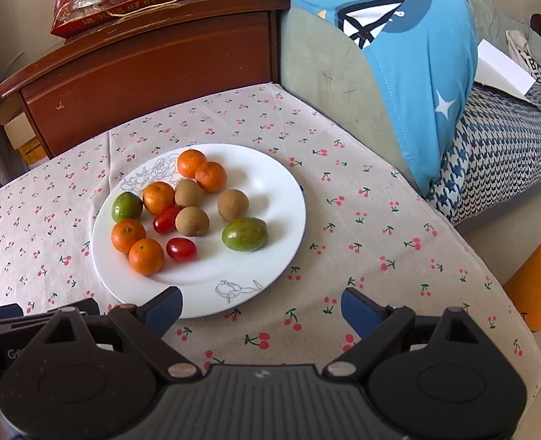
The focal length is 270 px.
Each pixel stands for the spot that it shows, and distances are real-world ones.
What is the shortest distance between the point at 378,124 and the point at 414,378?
273mm

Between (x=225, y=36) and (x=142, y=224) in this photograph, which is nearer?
(x=142, y=224)

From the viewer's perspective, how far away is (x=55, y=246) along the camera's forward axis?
0.23 meters

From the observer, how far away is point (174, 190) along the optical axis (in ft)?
0.80

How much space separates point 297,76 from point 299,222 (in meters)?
0.29

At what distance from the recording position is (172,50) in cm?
33.8

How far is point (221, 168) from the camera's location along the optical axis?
255 millimetres

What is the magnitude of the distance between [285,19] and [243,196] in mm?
339

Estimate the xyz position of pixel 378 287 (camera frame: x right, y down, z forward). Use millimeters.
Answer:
(86, 53, 199)

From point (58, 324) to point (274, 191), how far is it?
0.713 feet

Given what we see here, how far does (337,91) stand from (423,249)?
8.66 inches

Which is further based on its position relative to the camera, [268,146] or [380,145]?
[268,146]

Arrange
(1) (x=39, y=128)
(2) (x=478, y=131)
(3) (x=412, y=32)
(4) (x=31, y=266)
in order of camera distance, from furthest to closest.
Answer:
(1) (x=39, y=128)
(2) (x=478, y=131)
(4) (x=31, y=266)
(3) (x=412, y=32)

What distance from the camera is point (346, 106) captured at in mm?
310

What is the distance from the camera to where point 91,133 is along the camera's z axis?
37.3 cm

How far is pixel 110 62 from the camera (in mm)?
308

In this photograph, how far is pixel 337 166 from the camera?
28.8 cm

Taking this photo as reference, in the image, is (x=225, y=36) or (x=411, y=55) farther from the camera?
(x=225, y=36)

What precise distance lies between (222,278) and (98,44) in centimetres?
36.9

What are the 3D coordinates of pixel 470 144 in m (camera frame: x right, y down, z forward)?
(0.270, -0.103, 0.281)

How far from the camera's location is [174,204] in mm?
243

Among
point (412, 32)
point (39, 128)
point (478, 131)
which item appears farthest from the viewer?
point (39, 128)

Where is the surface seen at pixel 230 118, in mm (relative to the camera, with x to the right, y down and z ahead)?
(-56, -145, 364)
